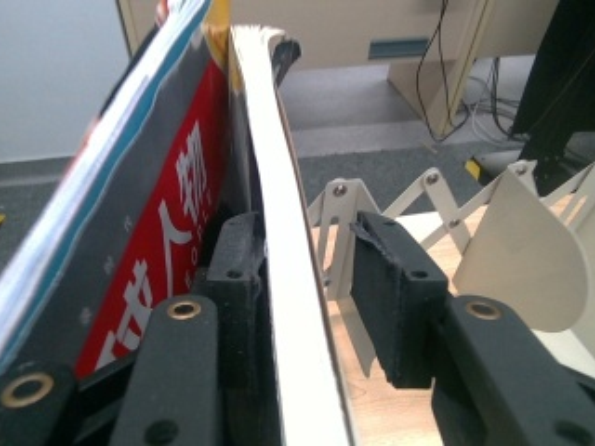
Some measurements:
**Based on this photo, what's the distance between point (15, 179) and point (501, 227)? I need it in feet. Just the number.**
5.6

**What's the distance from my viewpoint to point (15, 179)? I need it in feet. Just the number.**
4.8

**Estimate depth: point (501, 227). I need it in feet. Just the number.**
1.0

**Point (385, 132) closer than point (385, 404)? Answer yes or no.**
no

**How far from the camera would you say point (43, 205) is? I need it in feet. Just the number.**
4.5

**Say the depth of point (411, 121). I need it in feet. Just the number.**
6.1

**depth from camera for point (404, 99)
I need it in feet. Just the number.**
6.5

